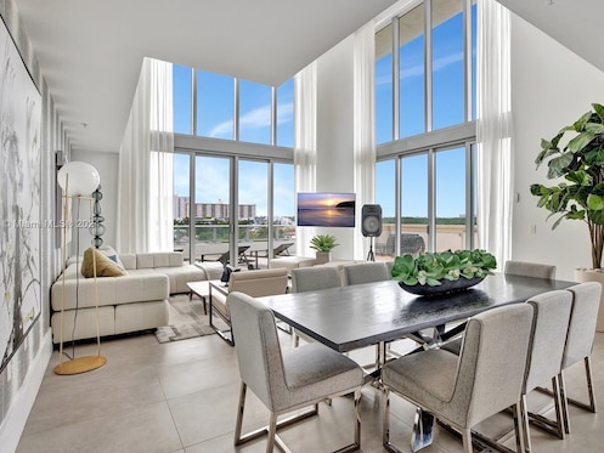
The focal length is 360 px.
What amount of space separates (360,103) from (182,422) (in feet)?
21.5

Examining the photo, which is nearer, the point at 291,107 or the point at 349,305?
the point at 349,305

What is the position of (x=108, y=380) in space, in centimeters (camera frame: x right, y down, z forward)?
(-149, 120, 293)

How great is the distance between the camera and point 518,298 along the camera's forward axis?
2.16 meters

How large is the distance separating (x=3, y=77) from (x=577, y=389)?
3880 millimetres

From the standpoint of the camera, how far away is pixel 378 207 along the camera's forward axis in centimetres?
622

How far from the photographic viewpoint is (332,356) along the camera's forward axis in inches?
76.4

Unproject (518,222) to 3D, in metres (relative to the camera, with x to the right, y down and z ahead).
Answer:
(2.95, -0.05, 4.59)

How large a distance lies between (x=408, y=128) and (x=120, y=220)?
5.60 m

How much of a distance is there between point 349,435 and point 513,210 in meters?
3.93

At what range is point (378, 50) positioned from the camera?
7.37 metres

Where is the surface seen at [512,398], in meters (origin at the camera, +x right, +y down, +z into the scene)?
(1.00, 0.81, 1.60)

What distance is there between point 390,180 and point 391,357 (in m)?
4.57

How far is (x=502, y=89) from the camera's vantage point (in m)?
4.71

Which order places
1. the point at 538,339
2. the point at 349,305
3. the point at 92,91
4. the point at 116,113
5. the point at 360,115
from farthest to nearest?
the point at 360,115 → the point at 116,113 → the point at 92,91 → the point at 349,305 → the point at 538,339

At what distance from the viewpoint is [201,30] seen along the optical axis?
240 cm

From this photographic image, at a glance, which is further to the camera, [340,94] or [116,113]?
[340,94]

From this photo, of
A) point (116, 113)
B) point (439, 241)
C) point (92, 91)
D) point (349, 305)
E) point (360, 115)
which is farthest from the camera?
point (360, 115)

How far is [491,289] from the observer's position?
8.10ft

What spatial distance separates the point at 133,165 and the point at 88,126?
5.94 feet

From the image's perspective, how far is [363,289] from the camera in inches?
99.8

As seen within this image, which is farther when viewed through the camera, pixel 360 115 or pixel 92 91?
pixel 360 115

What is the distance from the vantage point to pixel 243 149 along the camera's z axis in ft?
25.5
